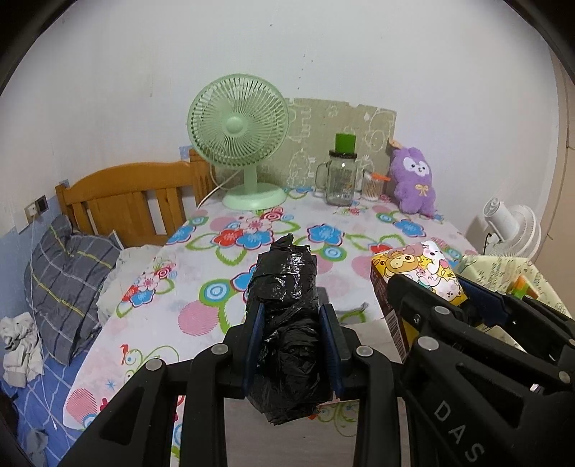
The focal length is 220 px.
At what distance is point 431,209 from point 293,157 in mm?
439

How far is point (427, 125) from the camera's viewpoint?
20.81 inches

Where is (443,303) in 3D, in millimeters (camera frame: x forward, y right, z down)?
(78, 67, 23)

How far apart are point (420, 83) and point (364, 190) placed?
0.43 m

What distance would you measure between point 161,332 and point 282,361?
221 millimetres

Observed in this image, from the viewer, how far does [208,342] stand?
23.0 centimetres

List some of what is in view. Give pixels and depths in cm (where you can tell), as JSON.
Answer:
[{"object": "floral tablecloth", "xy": [201, 287], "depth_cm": 30.5}, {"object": "cartoon-printed packet", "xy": [419, 277]}, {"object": "crumpled black plastic-bag roll", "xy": [286, 298], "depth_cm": 11.7}]

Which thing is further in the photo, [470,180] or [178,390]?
[470,180]

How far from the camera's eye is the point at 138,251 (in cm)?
53.1

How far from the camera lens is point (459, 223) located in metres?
0.71

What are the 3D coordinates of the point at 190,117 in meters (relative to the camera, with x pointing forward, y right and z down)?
(0.373, -0.210, -0.283)

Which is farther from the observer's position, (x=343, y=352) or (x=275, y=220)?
(x=275, y=220)

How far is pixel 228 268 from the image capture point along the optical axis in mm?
343

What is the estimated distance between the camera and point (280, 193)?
1.904ft

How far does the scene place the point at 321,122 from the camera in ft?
1.86

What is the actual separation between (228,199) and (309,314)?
0.50m

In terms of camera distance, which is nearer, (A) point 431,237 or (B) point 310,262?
(B) point 310,262

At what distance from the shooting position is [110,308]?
364 mm
